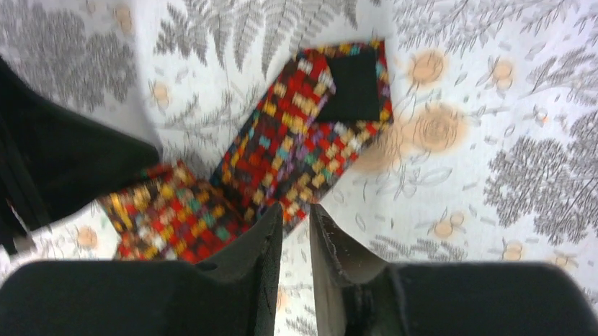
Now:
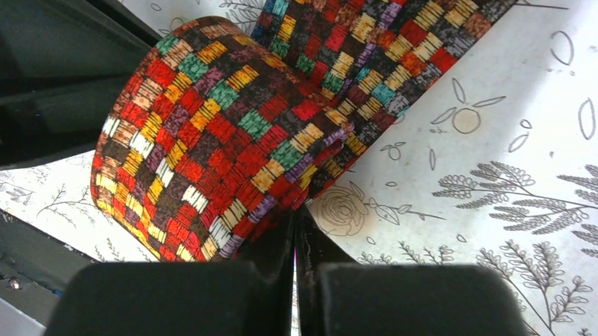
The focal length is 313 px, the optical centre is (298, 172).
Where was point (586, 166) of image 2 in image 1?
[369, 242]
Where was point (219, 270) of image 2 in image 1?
on the gripper
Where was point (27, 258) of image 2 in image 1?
out of view
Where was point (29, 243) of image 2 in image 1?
out of view
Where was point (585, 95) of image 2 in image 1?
[355, 212]
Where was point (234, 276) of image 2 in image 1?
on the gripper
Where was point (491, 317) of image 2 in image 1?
on the gripper
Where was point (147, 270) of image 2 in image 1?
on the gripper
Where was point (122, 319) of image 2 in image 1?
on the gripper
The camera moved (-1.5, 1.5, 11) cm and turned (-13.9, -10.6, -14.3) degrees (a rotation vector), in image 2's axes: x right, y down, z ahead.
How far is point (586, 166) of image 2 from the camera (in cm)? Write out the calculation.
Same point in image 1: (369, 242)
Lens distortion: small
With the camera's turn undone = (369, 242) rotated by (13.9, 10.6, 14.3) degrees = (419, 190)
Disparity in x = 419 − 586 = -167 px
Pixels from centre = 419 − 298 = 121 px
Depth = (focal length × move right − pixels from centre × move ahead) ÷ disparity = (313 × (-1.5) − 121 × 11) ÷ (-167) = (-469.5 − 1331) ÷ (-167) = -1800.5 ÷ (-167) = 10.8 cm
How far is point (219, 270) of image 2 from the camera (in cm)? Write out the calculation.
Same point in image 1: it moves with the camera, so can't triangulate
Depth ≈ 3.3 cm
